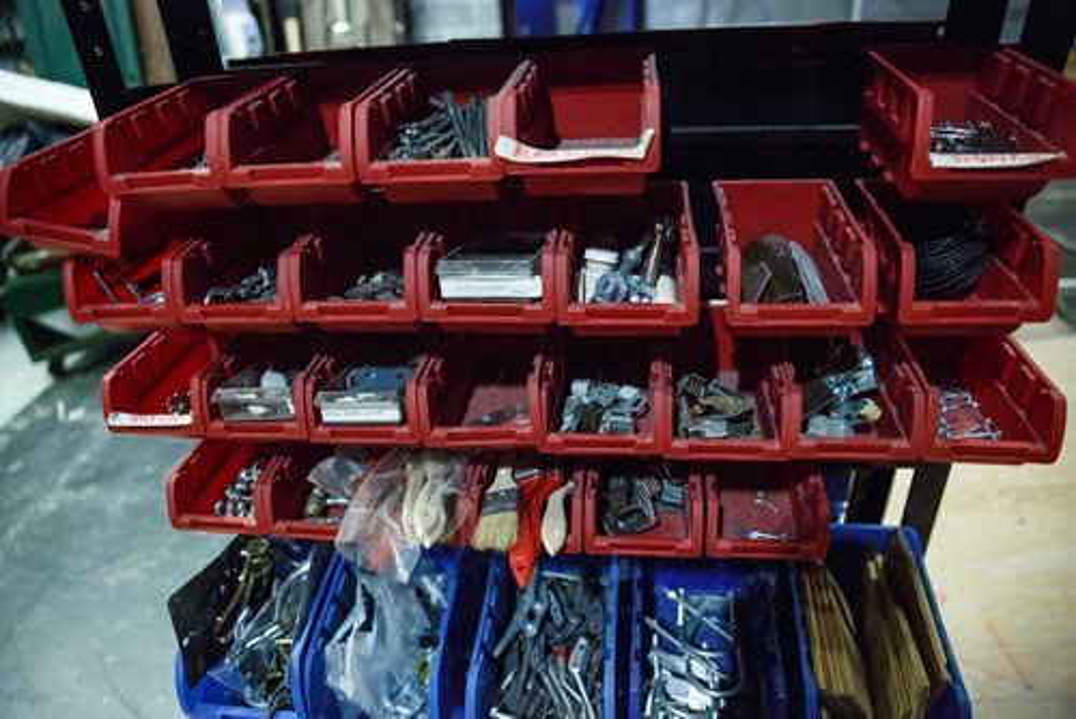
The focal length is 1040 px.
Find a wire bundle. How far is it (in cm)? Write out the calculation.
Location: (952, 261)
Endpoints: (915, 295), (986, 229)
Size in the image = sqrt((986 - 915)^2 + (295 - 229)^2) = 97 px
Actual size ≈ 7.1 cm
Distance from the camera = focal length * actual size / size in the image = 1040 * 7.1 / 97 = 76.1 cm
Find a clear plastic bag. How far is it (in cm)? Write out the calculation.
Location: (265, 644)
Endpoints: (246, 700), (306, 560)
Size in the image = sqrt((306 - 246)^2 + (700 - 560)^2) = 152 px
Actual size ≈ 14.3 cm
Distance from the camera = focal length * actual size / size in the image = 1040 * 14.3 / 152 = 97.8 cm
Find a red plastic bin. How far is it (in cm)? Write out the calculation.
Location: (997, 285)
Endpoints: (868, 233), (1055, 293)
Size in the image = sqrt((1055 - 868)^2 + (293 - 233)^2) = 196 px
Actual size ≈ 13.3 cm
Distance from the camera = focal length * actual size / size in the image = 1040 * 13.3 / 196 = 70.6 cm
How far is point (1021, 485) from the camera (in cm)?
129.0
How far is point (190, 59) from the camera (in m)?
0.878
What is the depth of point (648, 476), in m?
0.893
